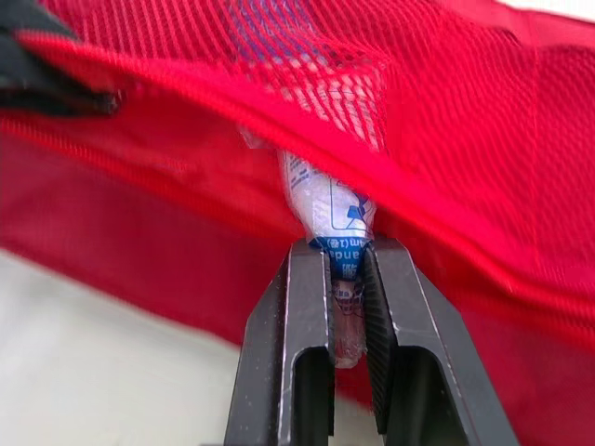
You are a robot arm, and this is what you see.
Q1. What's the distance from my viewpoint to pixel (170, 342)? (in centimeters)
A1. about 10.9 cm

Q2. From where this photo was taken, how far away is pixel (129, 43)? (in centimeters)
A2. about 10.7 cm

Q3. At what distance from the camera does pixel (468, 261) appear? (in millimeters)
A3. about 91 mm

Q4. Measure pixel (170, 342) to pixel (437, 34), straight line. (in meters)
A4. about 0.137 m

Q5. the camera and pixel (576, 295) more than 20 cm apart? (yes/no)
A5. no

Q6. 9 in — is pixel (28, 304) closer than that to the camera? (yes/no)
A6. yes

